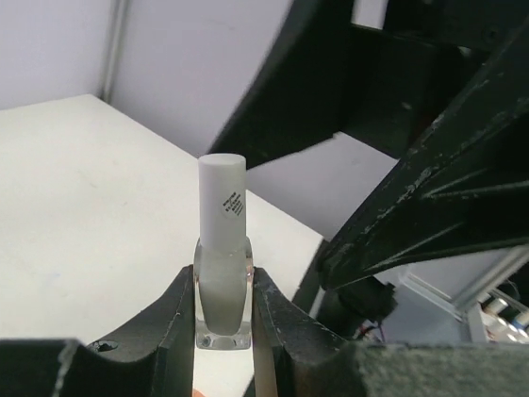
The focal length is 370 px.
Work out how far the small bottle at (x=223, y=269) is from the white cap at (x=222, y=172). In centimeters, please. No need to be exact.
Estimated: 3 cm.

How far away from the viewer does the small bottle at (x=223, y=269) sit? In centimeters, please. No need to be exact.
Roughly 12 cm.

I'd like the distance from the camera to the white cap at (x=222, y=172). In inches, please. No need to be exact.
Somewhere near 5 in.

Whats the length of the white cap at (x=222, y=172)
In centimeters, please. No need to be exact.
Roughly 3 cm at its longest.

